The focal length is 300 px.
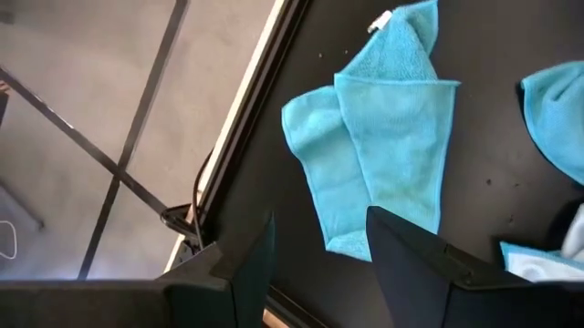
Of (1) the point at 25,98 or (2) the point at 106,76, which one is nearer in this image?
(2) the point at 106,76

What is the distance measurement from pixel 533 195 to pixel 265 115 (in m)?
0.313

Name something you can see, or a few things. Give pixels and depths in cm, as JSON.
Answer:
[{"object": "towel", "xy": [388, 156], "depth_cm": 33.0}]

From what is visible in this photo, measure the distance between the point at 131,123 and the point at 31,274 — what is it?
4.821 feet

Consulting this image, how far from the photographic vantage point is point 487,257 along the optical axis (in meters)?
0.310

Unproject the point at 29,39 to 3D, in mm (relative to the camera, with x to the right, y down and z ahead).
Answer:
(-1781, -859, 1969)

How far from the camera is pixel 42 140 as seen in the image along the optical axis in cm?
197.2

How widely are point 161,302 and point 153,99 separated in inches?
69.33

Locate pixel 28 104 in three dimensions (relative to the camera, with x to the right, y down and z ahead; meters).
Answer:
(-1.828, -0.433, 2.010)

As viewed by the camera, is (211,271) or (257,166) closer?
(211,271)

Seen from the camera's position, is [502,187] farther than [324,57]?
No

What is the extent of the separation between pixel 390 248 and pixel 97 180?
82.63 inches

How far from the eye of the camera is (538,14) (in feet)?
0.925

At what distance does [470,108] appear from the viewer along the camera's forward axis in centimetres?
30.8

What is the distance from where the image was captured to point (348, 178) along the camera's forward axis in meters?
0.359

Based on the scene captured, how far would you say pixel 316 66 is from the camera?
1.214ft

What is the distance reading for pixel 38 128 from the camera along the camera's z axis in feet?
6.494

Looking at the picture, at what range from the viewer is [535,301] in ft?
0.132
